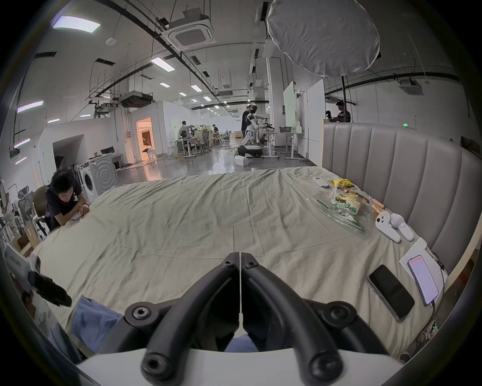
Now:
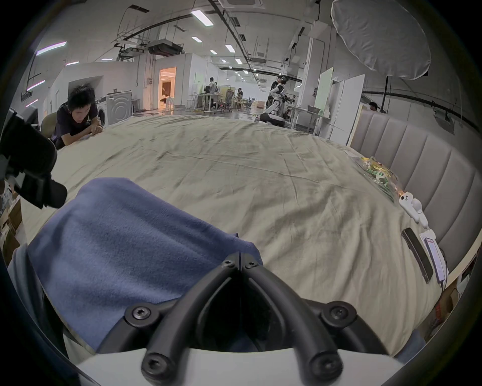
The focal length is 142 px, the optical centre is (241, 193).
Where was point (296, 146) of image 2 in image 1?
[255, 202]
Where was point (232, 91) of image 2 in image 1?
[207, 130]
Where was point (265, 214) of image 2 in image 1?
hidden
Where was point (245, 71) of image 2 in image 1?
[216, 106]
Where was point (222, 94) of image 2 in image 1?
[198, 136]
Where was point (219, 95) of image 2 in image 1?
[195, 138]
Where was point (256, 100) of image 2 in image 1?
[233, 131]
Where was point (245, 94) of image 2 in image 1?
[221, 128]
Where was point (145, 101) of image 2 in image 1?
[129, 155]
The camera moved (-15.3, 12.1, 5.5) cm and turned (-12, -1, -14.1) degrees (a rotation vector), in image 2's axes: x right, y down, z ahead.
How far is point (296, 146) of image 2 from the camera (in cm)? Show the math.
In image 1: (255, 202)
Lens distortion: too large to triangulate
Depth ≈ 52.4 cm
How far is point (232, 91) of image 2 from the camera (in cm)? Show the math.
In image 1: (207, 130)
Lens distortion: too large to triangulate
Depth ≈ 517.9 cm
